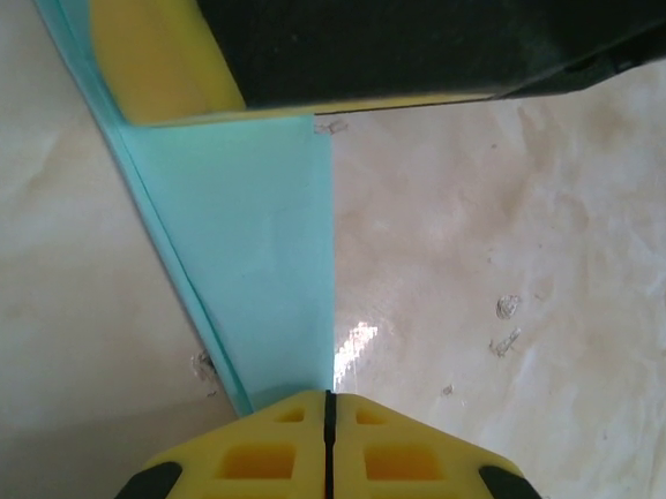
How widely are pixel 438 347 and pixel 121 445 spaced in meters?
0.074

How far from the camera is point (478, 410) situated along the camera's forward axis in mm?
119

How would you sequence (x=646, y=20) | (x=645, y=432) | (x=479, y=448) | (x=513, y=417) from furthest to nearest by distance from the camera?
1. (x=645, y=432)
2. (x=513, y=417)
3. (x=479, y=448)
4. (x=646, y=20)

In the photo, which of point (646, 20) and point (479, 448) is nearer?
point (646, 20)

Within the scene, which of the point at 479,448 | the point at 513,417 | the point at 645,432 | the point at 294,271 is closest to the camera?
the point at 479,448

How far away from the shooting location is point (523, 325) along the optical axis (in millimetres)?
131

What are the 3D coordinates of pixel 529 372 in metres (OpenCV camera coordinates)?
(0.056, 0.035, 0.130)

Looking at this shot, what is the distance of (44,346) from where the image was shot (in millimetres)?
75

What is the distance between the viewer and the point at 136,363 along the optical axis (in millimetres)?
81

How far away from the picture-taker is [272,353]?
0.093 m

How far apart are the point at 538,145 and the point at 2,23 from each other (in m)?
0.138

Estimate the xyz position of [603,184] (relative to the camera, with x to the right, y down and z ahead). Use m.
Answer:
(0.094, -0.022, 0.158)

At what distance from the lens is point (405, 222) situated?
0.114 m

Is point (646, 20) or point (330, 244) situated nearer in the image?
point (646, 20)

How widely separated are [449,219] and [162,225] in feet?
0.239

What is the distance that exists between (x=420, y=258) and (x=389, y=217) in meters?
0.014

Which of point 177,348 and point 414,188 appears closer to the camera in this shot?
point 177,348

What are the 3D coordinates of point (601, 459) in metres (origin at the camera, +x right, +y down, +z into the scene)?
(0.085, 0.066, 0.142)

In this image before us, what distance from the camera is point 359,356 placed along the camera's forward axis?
4.07 inches

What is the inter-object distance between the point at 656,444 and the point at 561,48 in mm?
166

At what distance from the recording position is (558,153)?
5.79 inches

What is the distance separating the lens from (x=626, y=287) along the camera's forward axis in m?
0.158

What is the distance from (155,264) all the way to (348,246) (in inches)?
1.67
